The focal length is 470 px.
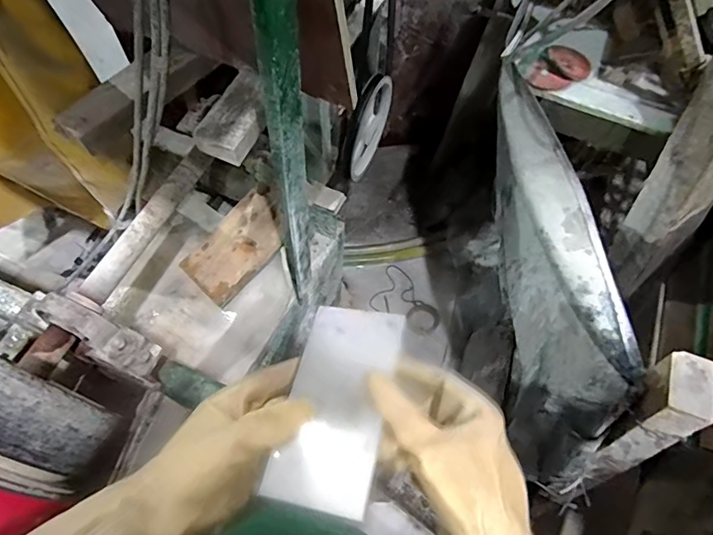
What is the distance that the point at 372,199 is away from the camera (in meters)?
1.52

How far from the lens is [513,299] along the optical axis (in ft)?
3.46

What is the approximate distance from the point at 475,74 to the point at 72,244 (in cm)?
119.9

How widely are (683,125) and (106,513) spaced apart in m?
0.86

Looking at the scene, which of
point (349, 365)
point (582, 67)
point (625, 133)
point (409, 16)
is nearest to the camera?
point (349, 365)

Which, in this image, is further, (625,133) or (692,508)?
(625,133)

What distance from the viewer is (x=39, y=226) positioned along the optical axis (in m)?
1.38

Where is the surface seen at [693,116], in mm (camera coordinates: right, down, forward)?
(498, -223, 696)

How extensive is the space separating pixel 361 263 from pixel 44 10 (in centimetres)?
97.6

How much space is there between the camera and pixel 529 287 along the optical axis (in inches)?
37.40

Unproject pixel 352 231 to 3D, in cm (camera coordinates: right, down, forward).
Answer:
(-1.3, -11.5, 149.3)

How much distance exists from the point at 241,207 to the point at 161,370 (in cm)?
33.9

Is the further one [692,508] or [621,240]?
[621,240]

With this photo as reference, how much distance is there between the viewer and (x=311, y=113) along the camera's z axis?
796mm

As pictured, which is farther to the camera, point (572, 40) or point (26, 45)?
point (572, 40)

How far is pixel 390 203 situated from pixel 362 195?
0.10 meters

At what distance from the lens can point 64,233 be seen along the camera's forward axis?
4.586ft

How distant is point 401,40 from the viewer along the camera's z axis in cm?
121.6

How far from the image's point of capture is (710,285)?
0.92 metres

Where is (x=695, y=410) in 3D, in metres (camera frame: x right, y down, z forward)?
(0.379, 0.160, 0.527)

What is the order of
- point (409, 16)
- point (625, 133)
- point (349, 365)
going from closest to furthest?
1. point (349, 365)
2. point (625, 133)
3. point (409, 16)

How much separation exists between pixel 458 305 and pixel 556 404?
59.4 cm

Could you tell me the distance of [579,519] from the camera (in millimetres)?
1124
